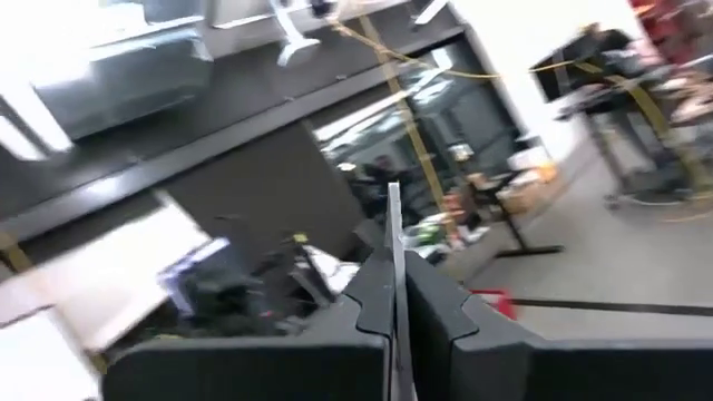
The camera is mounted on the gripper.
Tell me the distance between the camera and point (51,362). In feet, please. From the look of it, point (51,362) is 7.2 feet from the camera.
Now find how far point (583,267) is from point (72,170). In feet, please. As the crow flies, point (72,170) to point (583,267) is 12.5 feet.
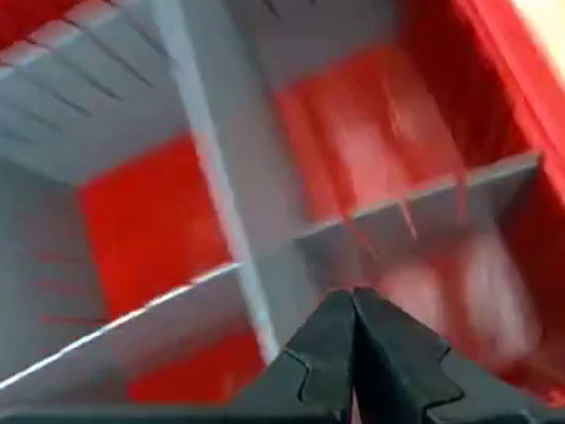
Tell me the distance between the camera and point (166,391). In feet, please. From the look of it, point (166,391) is 1.3 feet from the camera.
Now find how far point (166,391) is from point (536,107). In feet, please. As the crow flies, point (536,107) to point (166,391) is 1.1 feet.
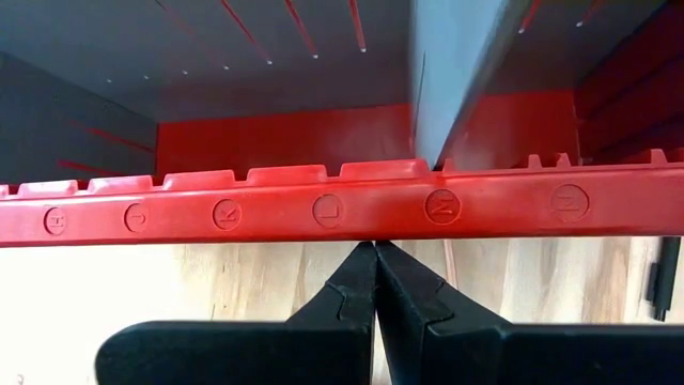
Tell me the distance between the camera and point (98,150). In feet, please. From the look of it, point (98,150) is 0.9 feet from the camera.
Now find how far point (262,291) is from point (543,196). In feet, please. As the crow flies, point (543,196) to point (262,291) is 0.9 feet.
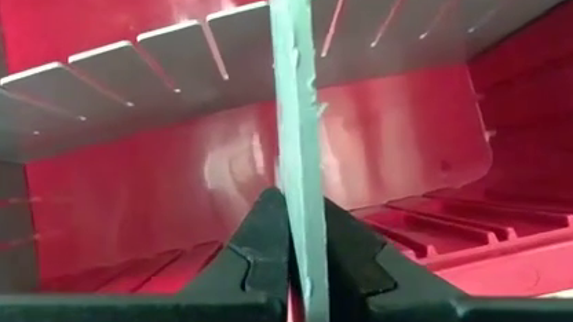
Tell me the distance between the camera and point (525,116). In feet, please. From the look of it, point (525,116) is 0.8 feet from the camera.
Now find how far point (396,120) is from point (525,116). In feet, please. As the crow flies, point (525,116) to point (396,120) is 0.2 feet.
